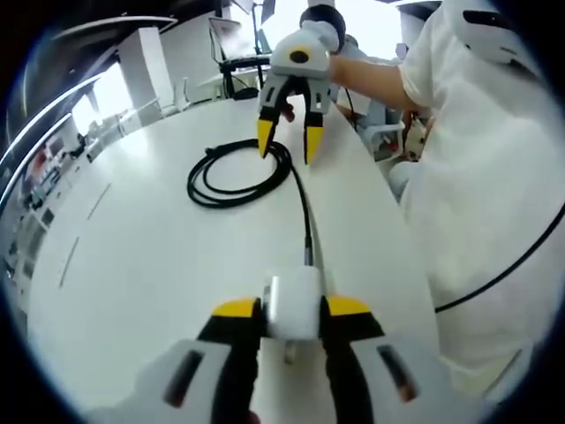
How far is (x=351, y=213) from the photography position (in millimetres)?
179

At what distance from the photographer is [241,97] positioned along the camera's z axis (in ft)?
1.743

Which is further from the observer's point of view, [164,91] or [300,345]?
[164,91]

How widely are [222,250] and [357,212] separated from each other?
0.455 ft

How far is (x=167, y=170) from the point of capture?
0.282 m

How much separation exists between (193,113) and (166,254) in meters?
0.570

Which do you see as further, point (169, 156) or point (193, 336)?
point (169, 156)

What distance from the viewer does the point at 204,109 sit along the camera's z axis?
544 millimetres

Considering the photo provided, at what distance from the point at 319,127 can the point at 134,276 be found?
0.284 m

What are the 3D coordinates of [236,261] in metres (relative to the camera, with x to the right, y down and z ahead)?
(-0.045, 0.044, 0.158)

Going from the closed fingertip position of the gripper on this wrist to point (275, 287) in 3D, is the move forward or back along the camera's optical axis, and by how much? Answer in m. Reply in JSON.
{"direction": "back", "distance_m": 0.020}

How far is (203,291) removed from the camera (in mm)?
140

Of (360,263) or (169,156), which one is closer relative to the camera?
(360,263)

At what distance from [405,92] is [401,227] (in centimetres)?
28.7

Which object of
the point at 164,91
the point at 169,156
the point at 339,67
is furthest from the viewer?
the point at 164,91

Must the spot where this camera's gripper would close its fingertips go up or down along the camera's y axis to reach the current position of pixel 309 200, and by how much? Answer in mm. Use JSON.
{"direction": "up", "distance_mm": 63}

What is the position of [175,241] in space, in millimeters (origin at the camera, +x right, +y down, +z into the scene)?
(-123, 33, 178)

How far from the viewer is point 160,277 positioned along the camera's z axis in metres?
0.148

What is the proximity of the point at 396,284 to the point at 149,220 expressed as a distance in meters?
0.293

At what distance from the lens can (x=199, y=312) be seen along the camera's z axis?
0.416 ft

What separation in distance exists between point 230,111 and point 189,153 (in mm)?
223

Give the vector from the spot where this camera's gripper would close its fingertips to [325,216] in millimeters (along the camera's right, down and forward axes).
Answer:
(41, -45, 56)

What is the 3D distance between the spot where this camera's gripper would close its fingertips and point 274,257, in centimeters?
3.5

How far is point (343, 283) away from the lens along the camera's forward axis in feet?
0.442

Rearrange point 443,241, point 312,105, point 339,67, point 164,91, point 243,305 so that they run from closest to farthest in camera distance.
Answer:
point 243,305 → point 443,241 → point 312,105 → point 339,67 → point 164,91

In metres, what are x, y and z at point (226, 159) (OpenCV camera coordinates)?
(-0.094, -0.082, 0.273)

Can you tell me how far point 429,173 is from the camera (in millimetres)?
174
